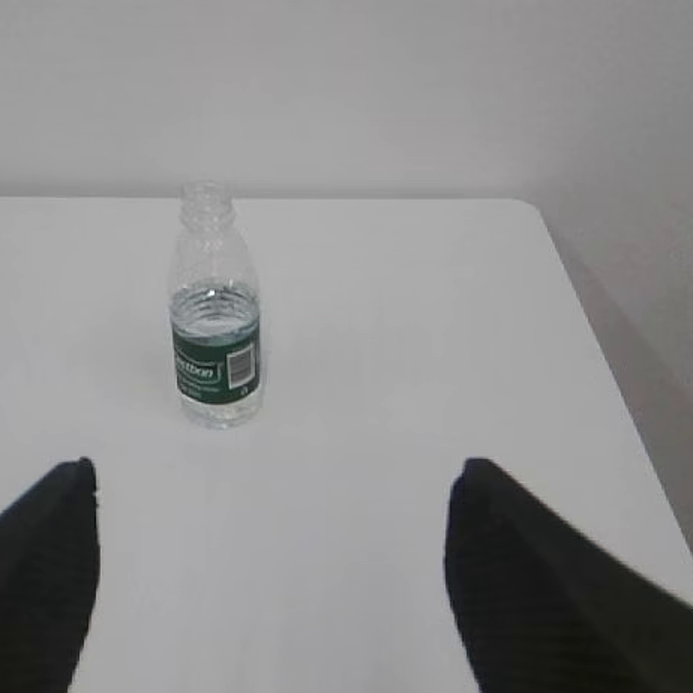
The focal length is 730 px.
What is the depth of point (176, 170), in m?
0.75
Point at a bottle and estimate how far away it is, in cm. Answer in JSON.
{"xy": [213, 284], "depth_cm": 46.3}
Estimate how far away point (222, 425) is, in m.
0.51
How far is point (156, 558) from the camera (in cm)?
43.7
